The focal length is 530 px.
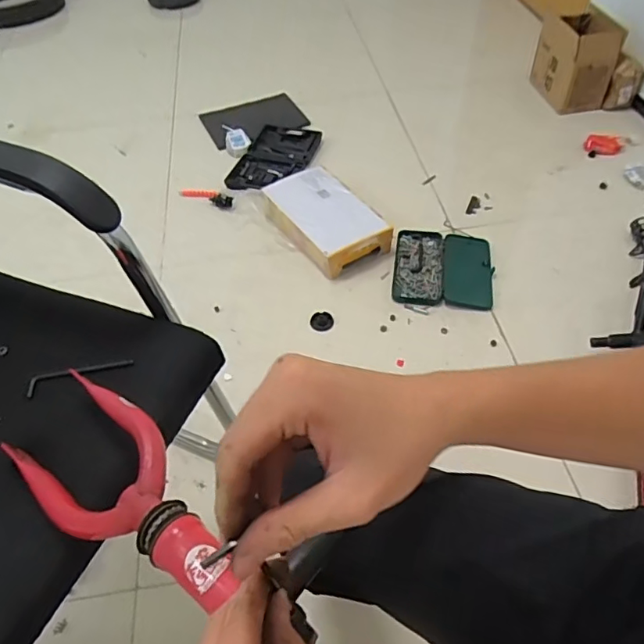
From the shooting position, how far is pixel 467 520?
1.407ft

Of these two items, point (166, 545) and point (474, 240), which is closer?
point (166, 545)

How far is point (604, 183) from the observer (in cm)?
158.2

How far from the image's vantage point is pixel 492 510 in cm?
43.1

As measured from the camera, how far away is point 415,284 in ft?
4.31

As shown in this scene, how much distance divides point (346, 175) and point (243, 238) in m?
0.43

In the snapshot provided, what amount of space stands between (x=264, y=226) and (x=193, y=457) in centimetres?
68.5

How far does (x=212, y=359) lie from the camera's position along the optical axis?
67.4 cm

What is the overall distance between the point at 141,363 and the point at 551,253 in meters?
1.17

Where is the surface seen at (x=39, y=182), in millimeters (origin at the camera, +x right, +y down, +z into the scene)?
(-294, -145, 553)

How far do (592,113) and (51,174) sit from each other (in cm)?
178.2

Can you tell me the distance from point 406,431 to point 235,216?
132.7 centimetres

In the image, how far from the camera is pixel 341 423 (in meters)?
0.24

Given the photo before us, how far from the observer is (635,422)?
0.950ft

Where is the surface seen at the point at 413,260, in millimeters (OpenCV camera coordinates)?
(236, -157, 1362)

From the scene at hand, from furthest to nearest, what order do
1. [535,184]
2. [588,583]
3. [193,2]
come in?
1. [193,2]
2. [535,184]
3. [588,583]

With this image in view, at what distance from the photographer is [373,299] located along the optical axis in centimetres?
129.6

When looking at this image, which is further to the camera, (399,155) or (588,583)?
(399,155)

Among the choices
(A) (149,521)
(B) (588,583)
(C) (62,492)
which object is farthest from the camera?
(C) (62,492)

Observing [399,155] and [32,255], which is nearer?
[32,255]

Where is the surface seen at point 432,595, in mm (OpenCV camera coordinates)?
(88, 218, 423)

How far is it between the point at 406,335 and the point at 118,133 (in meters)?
1.22

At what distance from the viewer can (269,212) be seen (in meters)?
1.47
